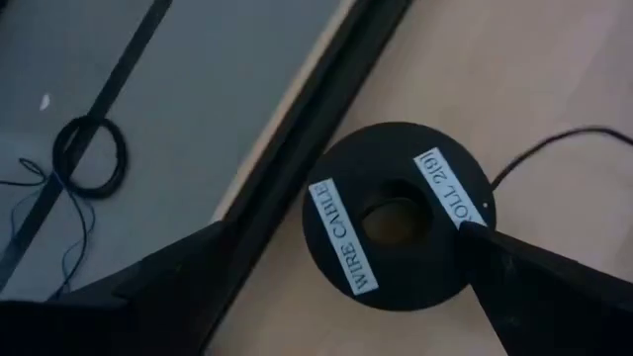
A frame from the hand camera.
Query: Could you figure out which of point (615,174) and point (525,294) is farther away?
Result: Point (615,174) is the farther one.
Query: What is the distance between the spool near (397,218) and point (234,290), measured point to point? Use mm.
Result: 85 millimeters or so.
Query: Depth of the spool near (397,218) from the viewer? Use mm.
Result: Roughly 123 millimeters.
